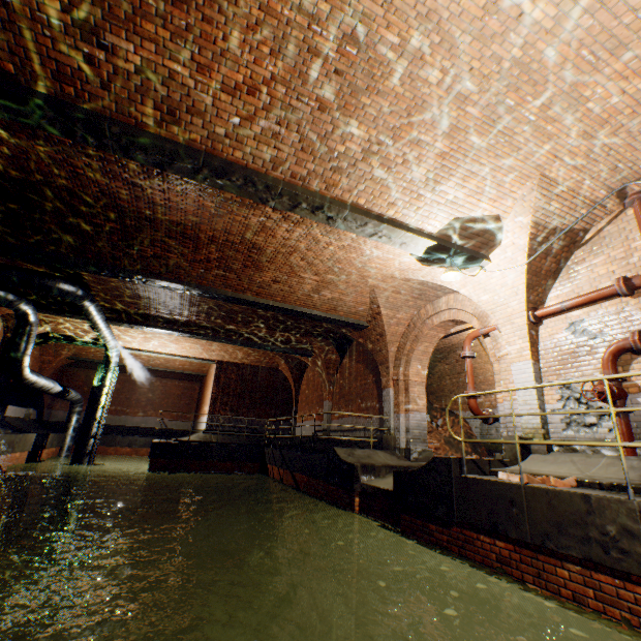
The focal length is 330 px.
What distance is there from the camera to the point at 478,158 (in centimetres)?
526

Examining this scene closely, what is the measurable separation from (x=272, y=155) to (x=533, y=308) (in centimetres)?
613

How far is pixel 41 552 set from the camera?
47.3ft

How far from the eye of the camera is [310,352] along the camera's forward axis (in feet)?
52.0

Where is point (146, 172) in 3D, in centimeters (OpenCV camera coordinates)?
(-298, -254, 572)

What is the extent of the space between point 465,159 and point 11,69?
6245mm

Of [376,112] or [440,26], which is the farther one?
[376,112]

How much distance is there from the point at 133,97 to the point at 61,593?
15.5m

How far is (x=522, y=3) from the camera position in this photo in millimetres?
3401

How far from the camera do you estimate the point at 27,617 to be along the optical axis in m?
9.85

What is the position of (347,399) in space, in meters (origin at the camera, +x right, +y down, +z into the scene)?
(1.18, 3.42, 14.19)

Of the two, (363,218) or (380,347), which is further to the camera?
(380,347)

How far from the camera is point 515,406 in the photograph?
7094 millimetres

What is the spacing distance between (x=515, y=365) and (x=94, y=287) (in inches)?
495

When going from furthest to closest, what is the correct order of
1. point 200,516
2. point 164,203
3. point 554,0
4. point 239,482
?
point 239,482 → point 200,516 → point 164,203 → point 554,0

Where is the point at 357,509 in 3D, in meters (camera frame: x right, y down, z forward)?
(0.91, 4.70, 8.16)

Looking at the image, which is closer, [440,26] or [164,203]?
[440,26]

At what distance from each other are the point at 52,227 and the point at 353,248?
693cm

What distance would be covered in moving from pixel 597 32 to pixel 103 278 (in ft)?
38.7

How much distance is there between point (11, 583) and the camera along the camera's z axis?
37.7ft

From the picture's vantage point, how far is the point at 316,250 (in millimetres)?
8063

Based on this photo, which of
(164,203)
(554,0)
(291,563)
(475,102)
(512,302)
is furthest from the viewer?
(291,563)

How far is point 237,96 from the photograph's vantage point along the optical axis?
4.47 metres
